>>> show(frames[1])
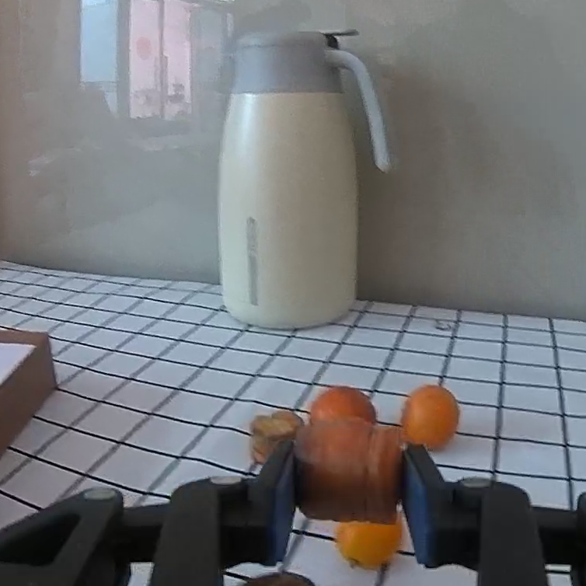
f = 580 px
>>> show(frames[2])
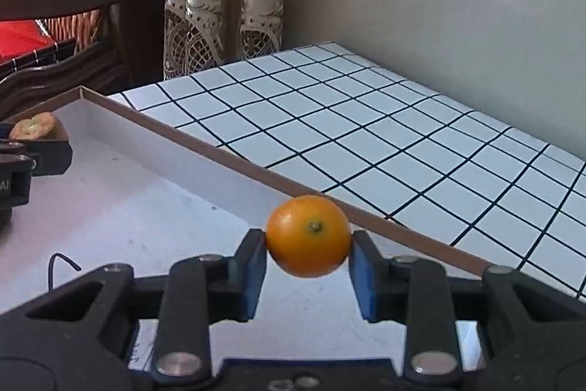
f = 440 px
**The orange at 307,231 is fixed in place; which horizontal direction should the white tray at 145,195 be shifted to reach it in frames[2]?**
right

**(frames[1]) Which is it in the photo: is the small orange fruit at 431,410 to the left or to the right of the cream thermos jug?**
right

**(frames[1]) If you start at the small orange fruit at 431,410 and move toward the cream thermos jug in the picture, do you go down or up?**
up

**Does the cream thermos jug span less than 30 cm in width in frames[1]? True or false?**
true

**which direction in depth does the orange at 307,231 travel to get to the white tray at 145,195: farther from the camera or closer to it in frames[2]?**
farther

